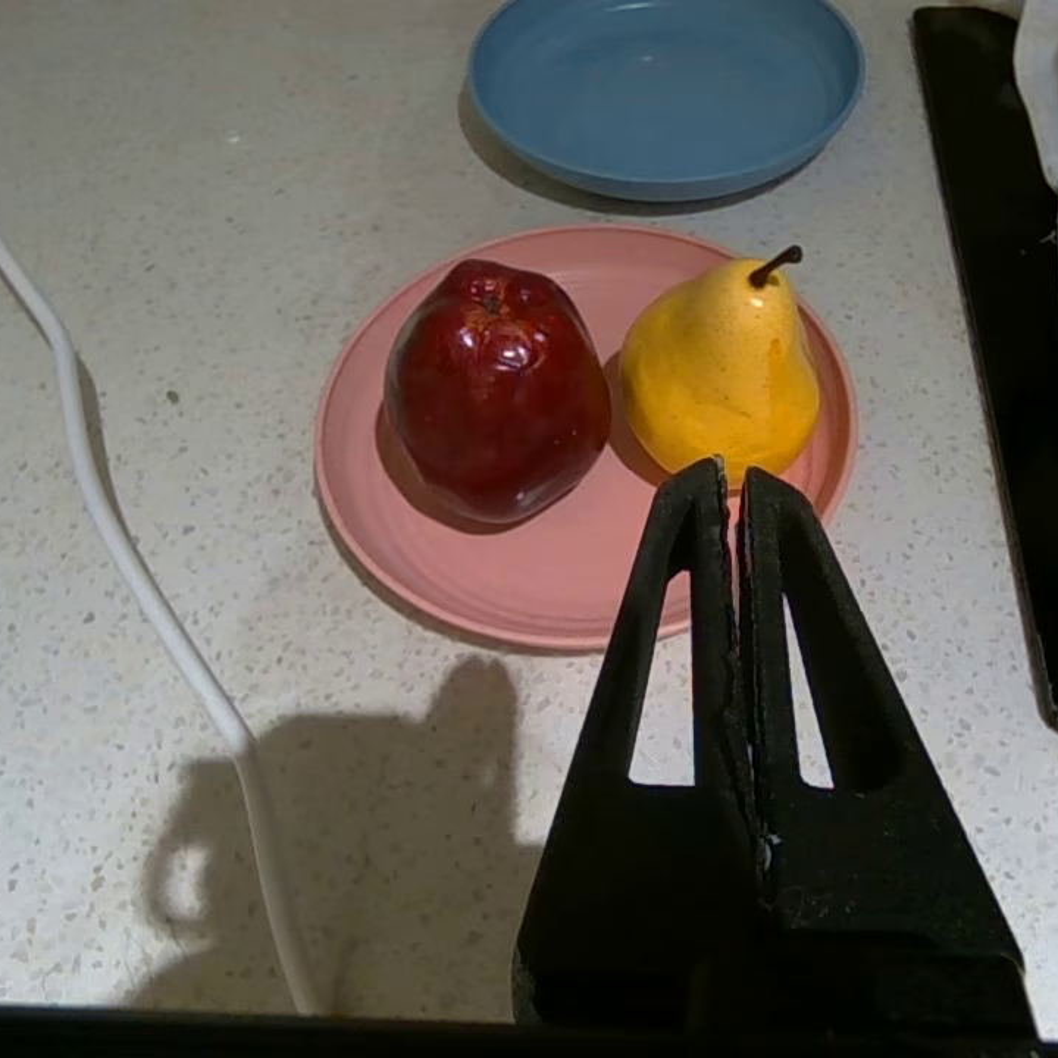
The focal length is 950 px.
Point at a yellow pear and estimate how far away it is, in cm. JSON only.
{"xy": [720, 369], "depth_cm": 27.8}
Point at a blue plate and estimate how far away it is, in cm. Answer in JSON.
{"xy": [667, 88], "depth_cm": 45.7}
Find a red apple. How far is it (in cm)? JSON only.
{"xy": [492, 388], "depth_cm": 26.1}
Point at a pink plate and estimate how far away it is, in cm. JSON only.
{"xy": [507, 573], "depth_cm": 30.3}
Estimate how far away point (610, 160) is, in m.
0.42
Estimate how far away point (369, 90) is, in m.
0.45
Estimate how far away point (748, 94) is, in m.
0.45
